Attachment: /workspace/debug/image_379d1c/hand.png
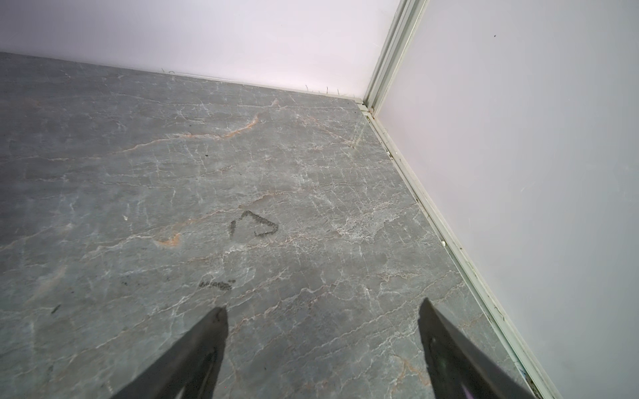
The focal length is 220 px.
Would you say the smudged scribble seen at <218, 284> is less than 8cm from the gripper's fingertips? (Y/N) N
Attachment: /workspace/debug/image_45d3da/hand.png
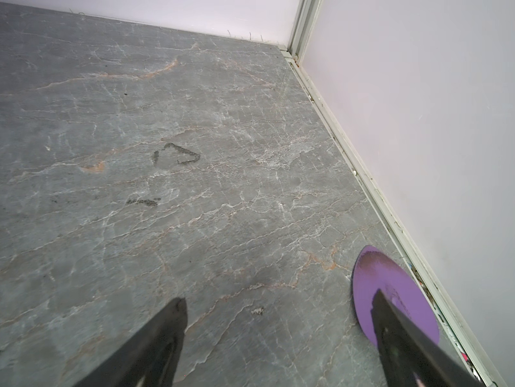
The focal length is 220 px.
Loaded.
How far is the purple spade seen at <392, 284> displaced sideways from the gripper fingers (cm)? Looks like 11.3cm right.
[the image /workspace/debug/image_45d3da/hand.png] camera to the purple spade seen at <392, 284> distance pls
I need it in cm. The camera is 21.3cm from the purple spade seen at <392, 284>.
